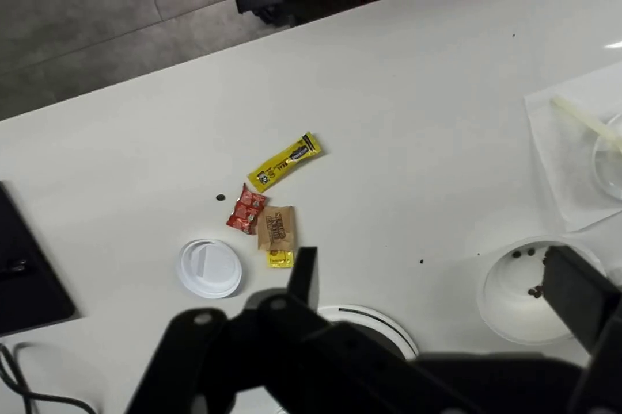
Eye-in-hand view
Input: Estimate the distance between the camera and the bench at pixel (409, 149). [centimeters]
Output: ~53 cm.
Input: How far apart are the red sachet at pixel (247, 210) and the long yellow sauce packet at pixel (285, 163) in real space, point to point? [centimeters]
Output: ~9 cm.
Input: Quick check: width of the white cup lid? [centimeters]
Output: ~9 cm.
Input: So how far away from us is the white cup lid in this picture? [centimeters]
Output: ~61 cm.
